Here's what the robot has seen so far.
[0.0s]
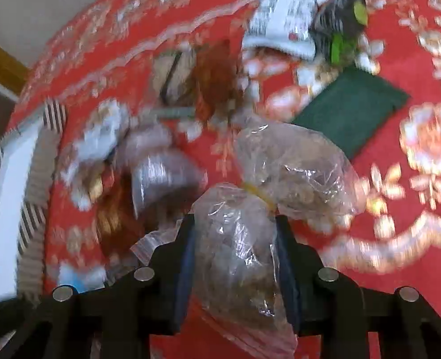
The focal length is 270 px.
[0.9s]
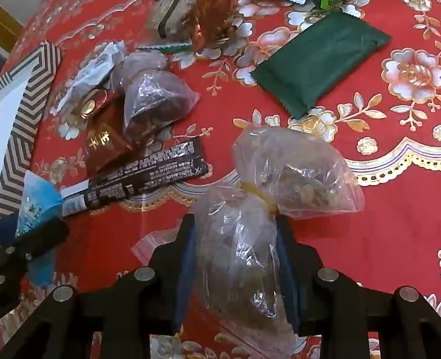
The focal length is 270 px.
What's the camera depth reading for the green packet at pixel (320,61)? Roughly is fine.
0.16m
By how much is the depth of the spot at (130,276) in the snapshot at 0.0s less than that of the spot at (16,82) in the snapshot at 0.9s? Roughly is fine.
0.27m
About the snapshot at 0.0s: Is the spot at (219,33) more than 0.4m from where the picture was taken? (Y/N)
N
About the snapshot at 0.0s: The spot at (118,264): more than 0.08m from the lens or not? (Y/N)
Y
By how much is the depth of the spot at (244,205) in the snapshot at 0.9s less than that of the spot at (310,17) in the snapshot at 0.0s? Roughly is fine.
0.06m
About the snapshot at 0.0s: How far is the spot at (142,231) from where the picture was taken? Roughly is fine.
0.18m
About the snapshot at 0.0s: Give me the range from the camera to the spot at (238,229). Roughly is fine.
0.11m
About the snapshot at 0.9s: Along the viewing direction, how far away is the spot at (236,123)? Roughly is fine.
0.18m
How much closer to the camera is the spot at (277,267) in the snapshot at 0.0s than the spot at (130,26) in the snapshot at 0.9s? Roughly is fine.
0.16m
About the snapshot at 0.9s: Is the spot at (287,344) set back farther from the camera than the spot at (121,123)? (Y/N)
N
